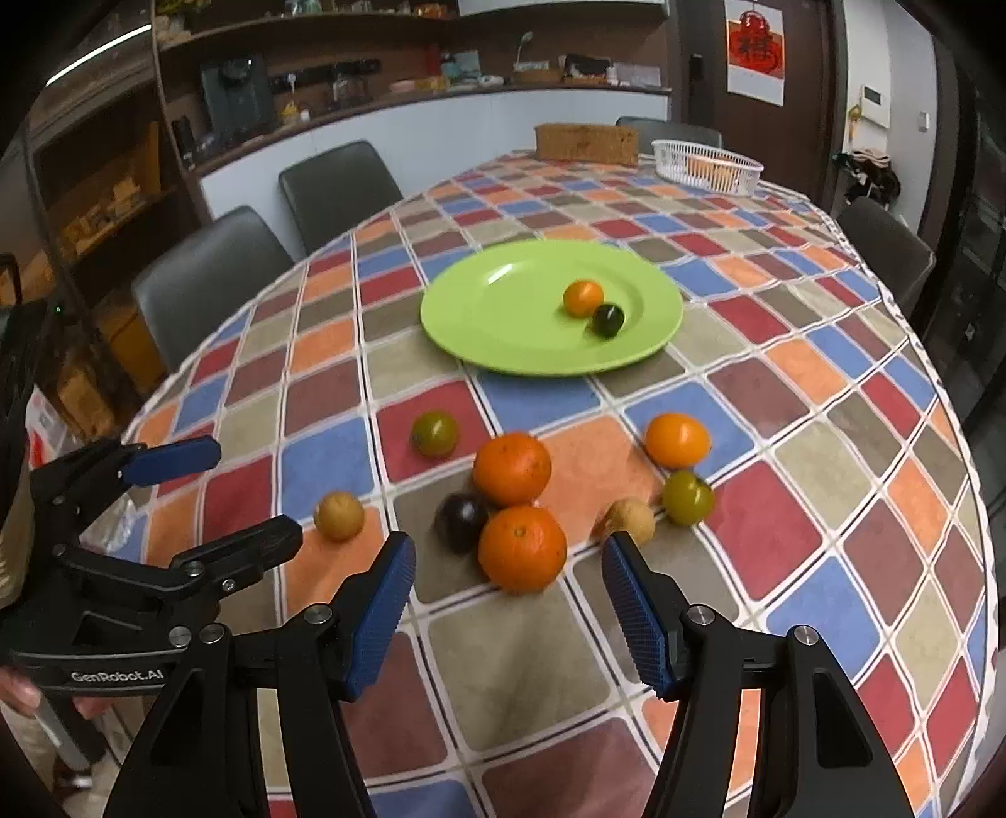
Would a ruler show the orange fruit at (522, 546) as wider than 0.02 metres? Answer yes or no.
yes
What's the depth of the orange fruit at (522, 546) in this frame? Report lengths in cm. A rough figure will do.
16 centimetres
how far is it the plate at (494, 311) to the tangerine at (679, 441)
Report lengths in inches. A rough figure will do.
8 inches
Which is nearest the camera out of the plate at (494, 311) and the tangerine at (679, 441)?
the tangerine
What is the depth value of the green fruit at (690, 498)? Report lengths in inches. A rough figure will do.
7 inches
